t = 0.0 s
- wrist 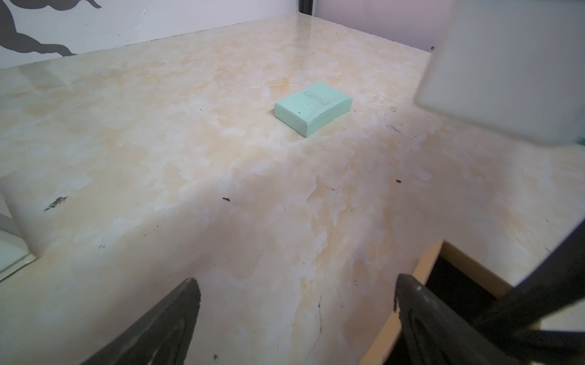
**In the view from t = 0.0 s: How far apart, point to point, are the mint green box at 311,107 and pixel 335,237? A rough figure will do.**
About 5 inches.

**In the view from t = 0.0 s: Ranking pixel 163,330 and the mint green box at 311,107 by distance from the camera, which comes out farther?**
Probably the mint green box at 311,107.

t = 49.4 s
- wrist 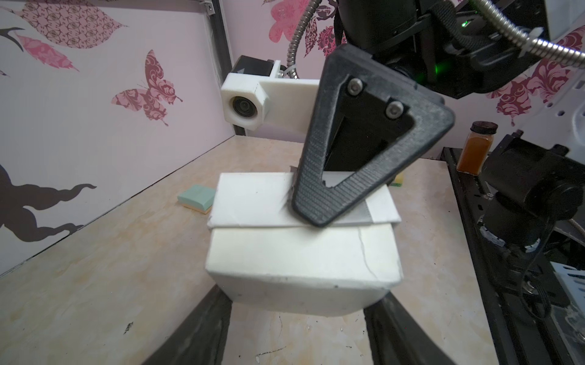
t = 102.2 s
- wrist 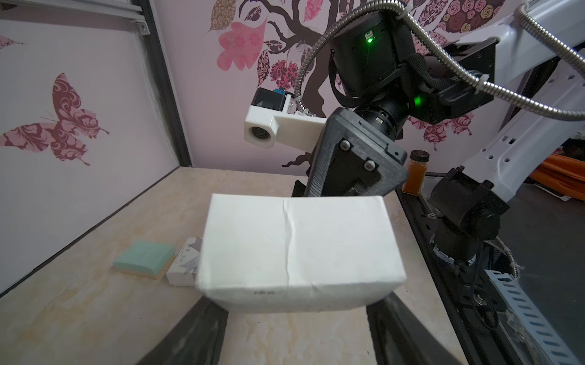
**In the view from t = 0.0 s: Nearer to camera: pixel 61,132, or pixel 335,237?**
Pretty sure it's pixel 335,237.

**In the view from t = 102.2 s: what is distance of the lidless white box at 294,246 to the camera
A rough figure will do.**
Somewhere near 3 inches.

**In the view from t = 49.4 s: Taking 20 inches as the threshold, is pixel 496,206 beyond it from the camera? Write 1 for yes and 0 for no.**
0

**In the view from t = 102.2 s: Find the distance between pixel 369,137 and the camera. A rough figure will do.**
Estimated at 6 inches.

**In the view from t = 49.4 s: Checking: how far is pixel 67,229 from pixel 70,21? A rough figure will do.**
Around 16 inches.

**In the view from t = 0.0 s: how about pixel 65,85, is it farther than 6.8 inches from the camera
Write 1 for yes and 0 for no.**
1

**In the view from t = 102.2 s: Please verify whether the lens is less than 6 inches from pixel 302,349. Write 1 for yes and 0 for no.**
0

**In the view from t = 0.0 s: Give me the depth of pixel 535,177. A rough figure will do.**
Maybe 8 inches.

